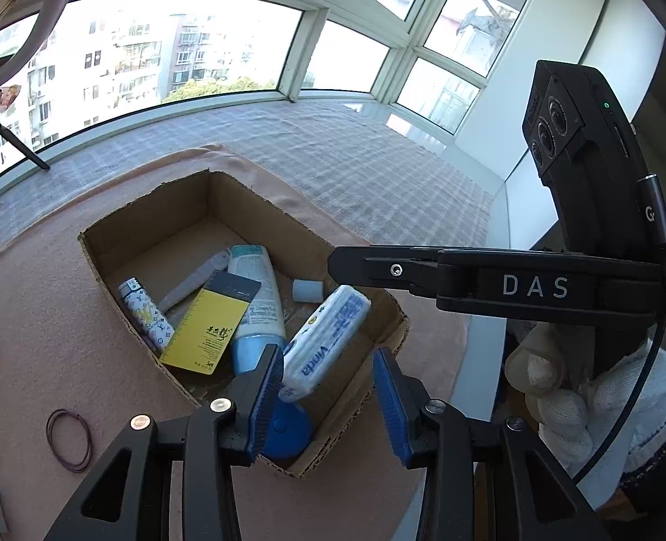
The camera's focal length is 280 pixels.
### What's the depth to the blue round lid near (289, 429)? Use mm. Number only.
176

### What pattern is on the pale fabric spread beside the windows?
a checked grid pattern

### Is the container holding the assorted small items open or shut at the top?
open

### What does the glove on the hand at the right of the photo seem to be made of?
It seems to be made of white knitted fabric.

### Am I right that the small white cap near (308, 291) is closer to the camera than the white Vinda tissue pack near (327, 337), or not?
Nope.

